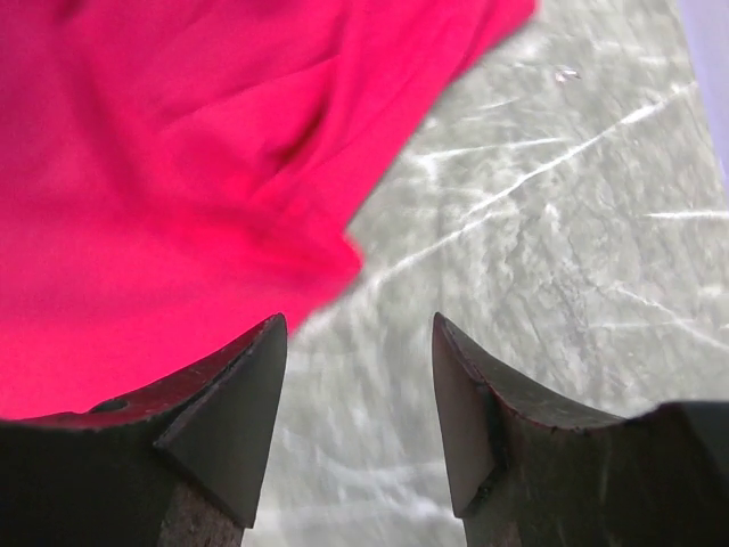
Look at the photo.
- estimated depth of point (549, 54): 28.1 centimetres
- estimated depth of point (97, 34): 23.4 centimetres
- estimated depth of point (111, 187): 23.8 centimetres
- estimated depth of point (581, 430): 4.1 centimetres
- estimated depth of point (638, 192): 29.7 centimetres
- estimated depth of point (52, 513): 4.8 centimetres
